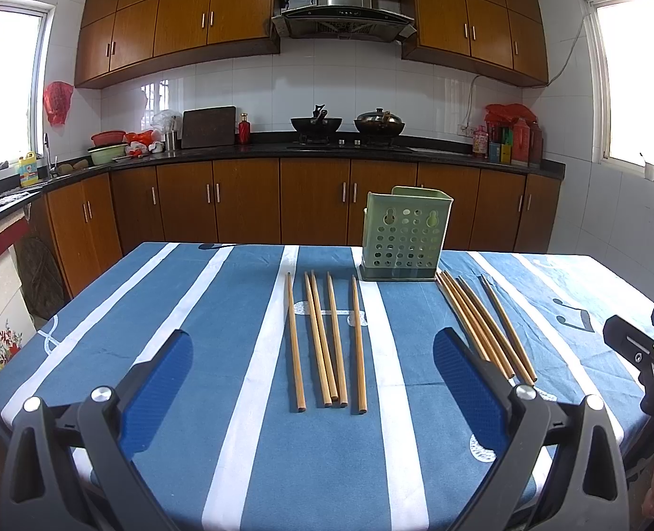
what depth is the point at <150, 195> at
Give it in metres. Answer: 1.500 metres.
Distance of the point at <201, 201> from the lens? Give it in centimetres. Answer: 153.5 centimetres.
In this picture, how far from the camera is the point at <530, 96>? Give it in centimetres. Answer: 164.3 centimetres.
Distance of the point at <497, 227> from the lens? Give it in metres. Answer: 1.647 metres.
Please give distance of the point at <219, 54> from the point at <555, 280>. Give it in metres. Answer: 2.177 metres.
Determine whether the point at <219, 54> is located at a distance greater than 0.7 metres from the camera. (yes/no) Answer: Yes.
